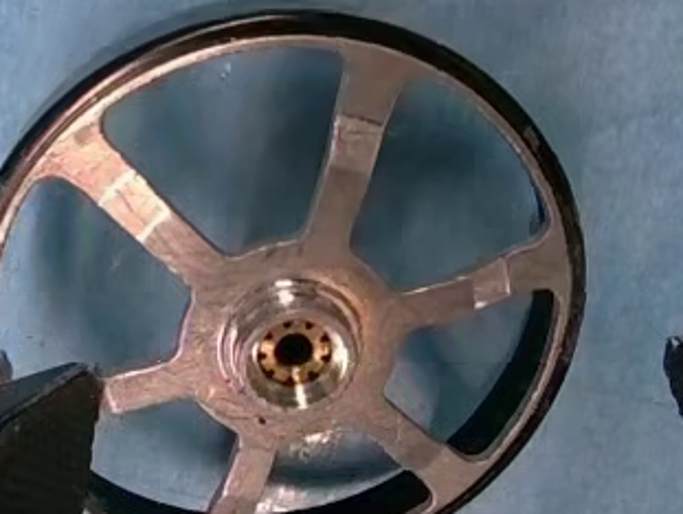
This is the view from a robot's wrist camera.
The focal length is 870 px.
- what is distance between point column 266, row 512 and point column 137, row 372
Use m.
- 0.044 m
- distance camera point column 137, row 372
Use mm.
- 112 mm
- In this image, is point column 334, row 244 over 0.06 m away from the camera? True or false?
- true
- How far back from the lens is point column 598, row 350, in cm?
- 13.9 cm
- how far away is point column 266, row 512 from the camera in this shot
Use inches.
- 5.6 in
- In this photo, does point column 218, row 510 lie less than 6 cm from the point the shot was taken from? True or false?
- false
